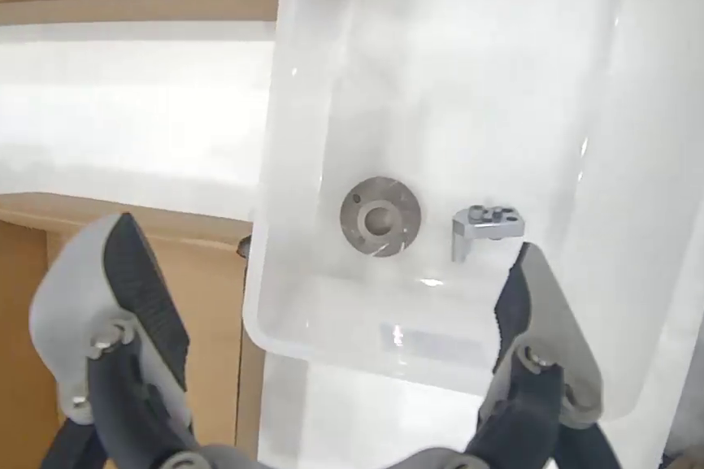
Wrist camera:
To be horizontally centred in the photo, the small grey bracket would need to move left.
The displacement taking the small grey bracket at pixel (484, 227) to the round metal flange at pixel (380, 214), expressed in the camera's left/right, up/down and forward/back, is 5.8 cm left, 0.9 cm up and 2.9 cm forward.
